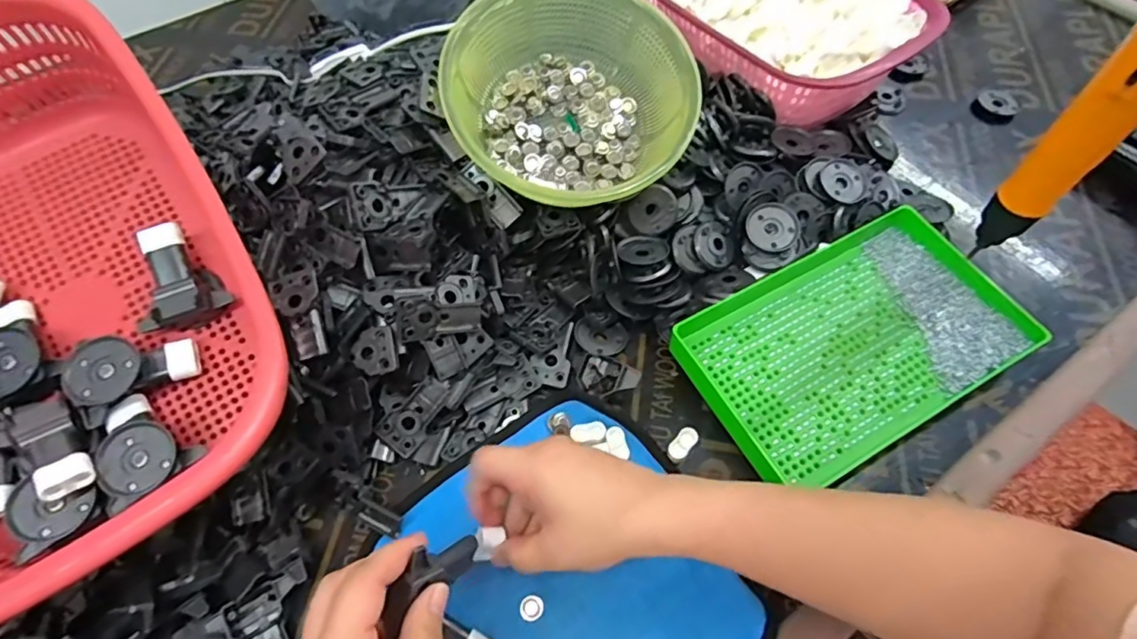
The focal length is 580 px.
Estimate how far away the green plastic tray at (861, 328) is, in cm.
44.4
